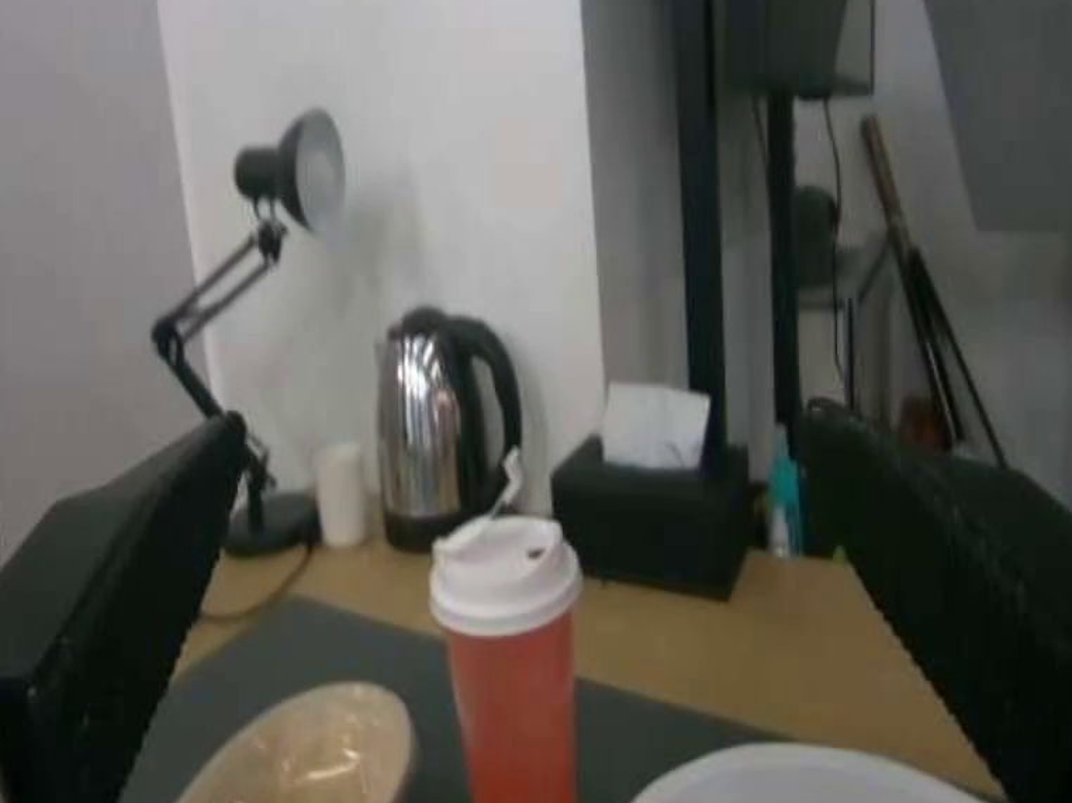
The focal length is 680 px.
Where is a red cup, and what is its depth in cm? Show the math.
Pixel: (509, 695)
Opposite edges: (452, 681), (574, 681)
Size in the image = 574 − 452 = 122 px
Physical size ≈ 7.0 cm
Depth = focal length × physical size / size in the image = 680 × 7.0 / 122 = 39.0 cm
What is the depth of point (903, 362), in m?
2.699
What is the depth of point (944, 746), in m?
0.508
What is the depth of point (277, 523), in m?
0.987
